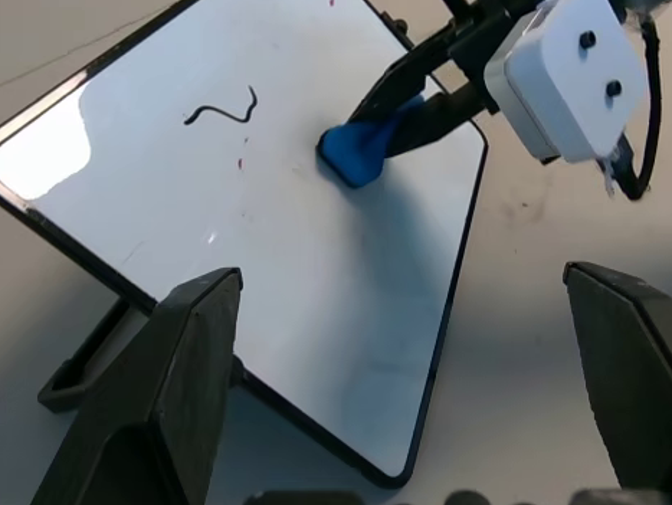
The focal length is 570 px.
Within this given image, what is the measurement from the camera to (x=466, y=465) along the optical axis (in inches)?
9.26

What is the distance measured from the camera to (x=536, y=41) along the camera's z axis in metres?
0.172

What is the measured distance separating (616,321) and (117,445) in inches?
3.15

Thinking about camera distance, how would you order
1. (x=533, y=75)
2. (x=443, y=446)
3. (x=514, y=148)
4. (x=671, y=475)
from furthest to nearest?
(x=514, y=148) → (x=443, y=446) → (x=533, y=75) → (x=671, y=475)

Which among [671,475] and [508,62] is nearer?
[671,475]

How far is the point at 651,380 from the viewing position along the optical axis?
0.080 meters

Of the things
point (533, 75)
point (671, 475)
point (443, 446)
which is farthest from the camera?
point (443, 446)

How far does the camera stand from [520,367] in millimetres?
276

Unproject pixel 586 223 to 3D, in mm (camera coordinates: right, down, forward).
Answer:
(165, -19, 365)

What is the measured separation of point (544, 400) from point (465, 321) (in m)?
0.058

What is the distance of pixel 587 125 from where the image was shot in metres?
0.181

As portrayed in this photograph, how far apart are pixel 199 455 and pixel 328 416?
5.22 inches

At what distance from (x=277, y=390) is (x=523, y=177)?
0.268 metres

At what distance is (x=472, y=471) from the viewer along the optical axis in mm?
233

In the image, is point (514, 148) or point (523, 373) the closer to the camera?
point (523, 373)

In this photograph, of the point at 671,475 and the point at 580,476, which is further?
the point at 580,476

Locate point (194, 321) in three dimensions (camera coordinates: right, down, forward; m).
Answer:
(-0.024, 0.012, 0.098)

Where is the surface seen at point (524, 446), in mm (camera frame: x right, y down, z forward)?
(83, 86, 243)

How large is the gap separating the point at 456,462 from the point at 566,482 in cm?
4.6

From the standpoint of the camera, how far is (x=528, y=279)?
12.72 inches

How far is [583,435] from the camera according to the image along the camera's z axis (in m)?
0.248

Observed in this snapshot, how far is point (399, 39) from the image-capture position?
40.6 cm

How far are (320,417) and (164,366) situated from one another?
0.140 meters
